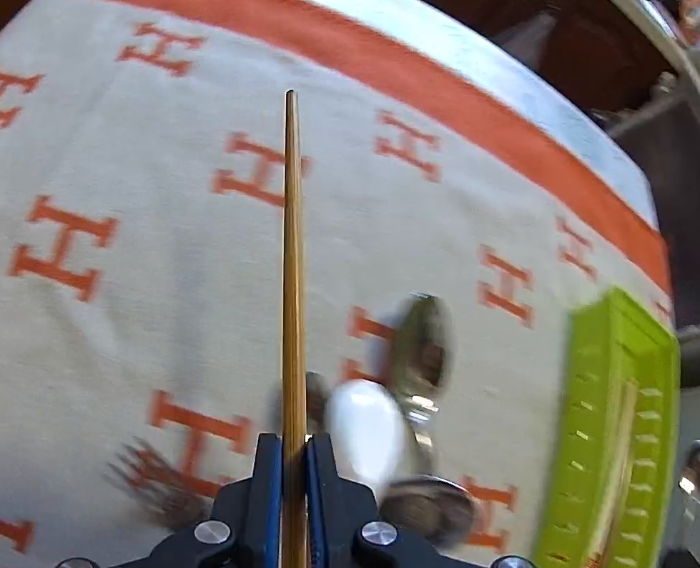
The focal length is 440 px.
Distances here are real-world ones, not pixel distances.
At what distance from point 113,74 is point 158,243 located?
4.78 inches

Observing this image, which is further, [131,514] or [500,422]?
[500,422]

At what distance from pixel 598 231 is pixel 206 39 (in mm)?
368

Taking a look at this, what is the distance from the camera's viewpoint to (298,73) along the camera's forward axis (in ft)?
0.898

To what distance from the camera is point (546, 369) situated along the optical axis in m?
0.286

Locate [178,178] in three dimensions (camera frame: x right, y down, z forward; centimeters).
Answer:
(-8.8, -5.8, 21.4)

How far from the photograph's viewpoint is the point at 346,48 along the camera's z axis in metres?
0.304

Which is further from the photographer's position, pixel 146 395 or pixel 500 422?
pixel 500 422

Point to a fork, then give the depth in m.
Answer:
[156,482], 0.164 m

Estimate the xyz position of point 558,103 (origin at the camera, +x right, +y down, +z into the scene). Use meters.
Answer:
(0.244, -0.212, 0.438)

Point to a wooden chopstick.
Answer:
(293,282)

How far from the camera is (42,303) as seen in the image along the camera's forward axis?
166 millimetres

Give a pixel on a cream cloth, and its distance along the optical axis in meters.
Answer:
(74, 354), 0.166 meters

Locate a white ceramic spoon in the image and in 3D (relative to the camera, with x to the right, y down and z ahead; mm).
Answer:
(370, 436), at (11, 72, 200)

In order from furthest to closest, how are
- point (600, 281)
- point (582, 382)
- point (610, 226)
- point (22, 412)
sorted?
point (610, 226), point (600, 281), point (582, 382), point (22, 412)

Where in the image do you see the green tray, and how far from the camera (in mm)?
(624, 425), 308 mm

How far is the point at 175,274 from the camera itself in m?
0.198

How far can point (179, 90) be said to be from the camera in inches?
9.12

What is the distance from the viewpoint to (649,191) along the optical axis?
1.641ft

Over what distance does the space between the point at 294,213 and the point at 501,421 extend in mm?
191

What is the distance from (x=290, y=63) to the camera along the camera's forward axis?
27.4 cm

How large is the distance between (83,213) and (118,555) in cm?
16.5
